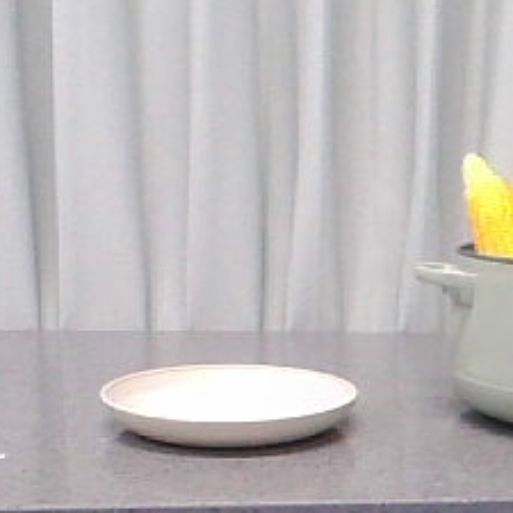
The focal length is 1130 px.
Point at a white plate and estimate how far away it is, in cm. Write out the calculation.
Position in the image: (311, 404)
Opposite edges: (108, 405), (349, 405)
Apparent span = 349 - 108 = 241 px
True span ≈ 17.8 cm
Depth = focal length × true span / apparent span = 1130 × 17.8 / 241 = 83.5 cm
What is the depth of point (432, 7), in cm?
122.2
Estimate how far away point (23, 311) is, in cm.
130.3
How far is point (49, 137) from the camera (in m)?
1.240
